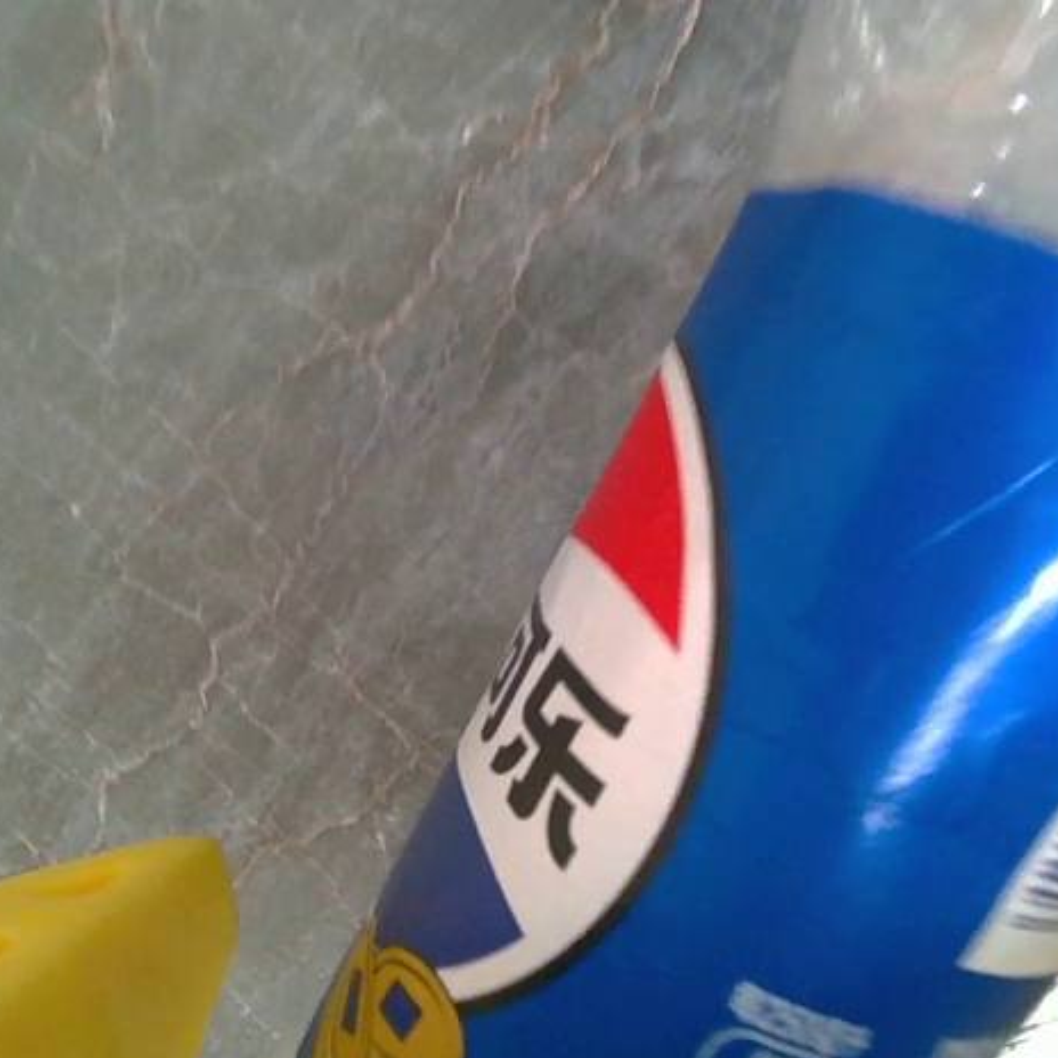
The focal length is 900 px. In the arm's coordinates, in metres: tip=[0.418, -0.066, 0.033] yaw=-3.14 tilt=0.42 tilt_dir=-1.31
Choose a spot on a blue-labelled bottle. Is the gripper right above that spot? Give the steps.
Blue-labelled bottle: at (951, 546)
Going straight down, the gripper lands at: (662, 811)
Gap right in the picture: about 0.022 m
Gap up in the picture: about 0.037 m
Picture right, in the arm's axes = (cos(yaw), sin(yaw)) = (cos(-3.14), sin(-3.14)) = (-1.000, -0.002)
Picture up, in the arm's axes = (-sin(yaw), cos(yaw)) = (0.002, -1.000)
Move = gap right * picture right + gap up * picture up = 0.022 * (-1.000, -0.002) + 0.037 * (0.002, -1.000) = (-0.022, -0.037) m
New position = tip + move = (0.418, -0.066) + (-0.022, -0.037) = (0.396, -0.103) m
Distance to move = sqrt((-0.022)^2 + (-0.037)^2) = 0.043 m
Lined up (within 0.02 m)? 0.043 >= 0.02, so no
